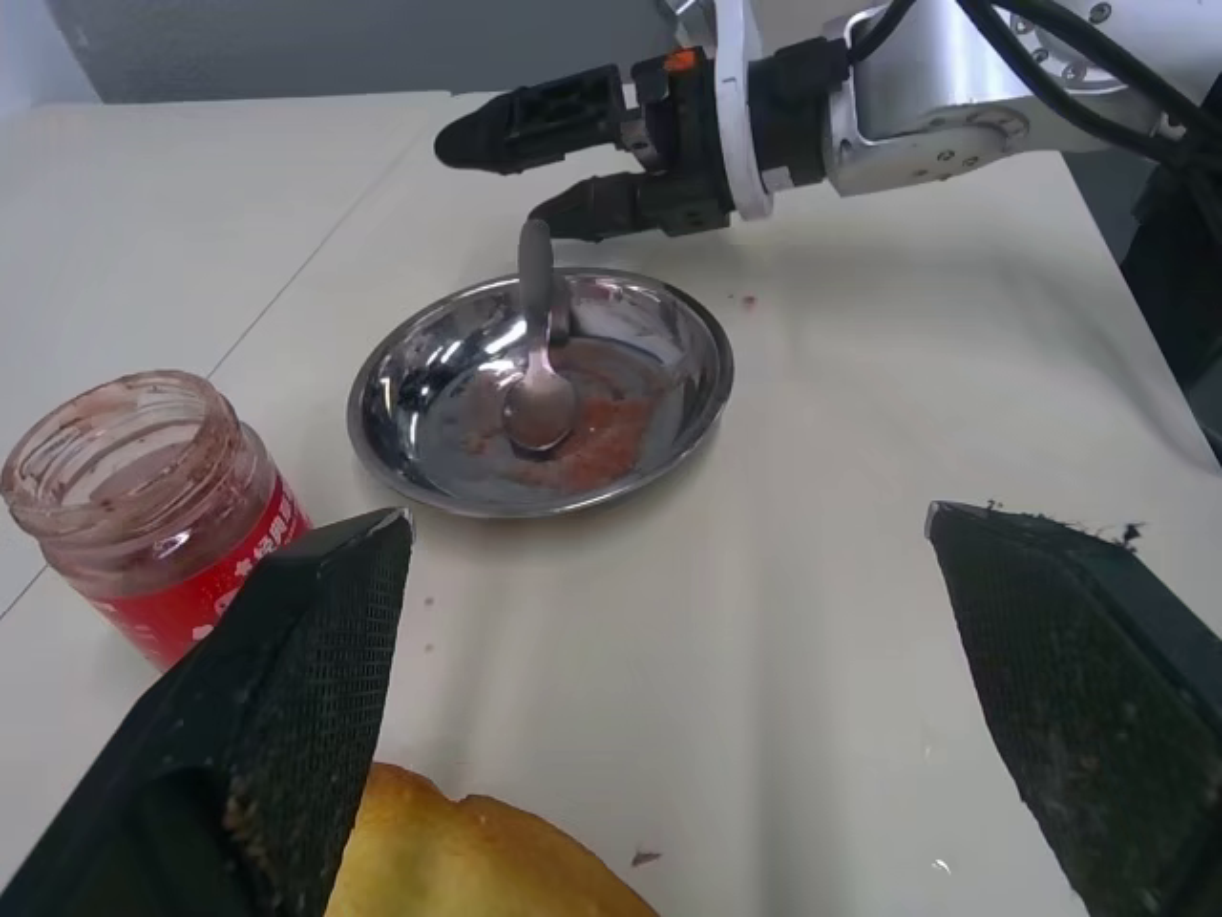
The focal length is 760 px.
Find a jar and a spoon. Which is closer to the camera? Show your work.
Jar: at (149, 495), depth: about 18.2 cm
Spoon: at (541, 402), depth: about 29.6 cm
Compare the depths: 18.2 < 29.6
Closer to the camera: jar
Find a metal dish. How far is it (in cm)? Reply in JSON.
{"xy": [646, 358], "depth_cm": 30.2}
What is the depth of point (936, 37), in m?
0.236
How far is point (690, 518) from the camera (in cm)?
26.3
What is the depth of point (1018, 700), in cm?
7.9
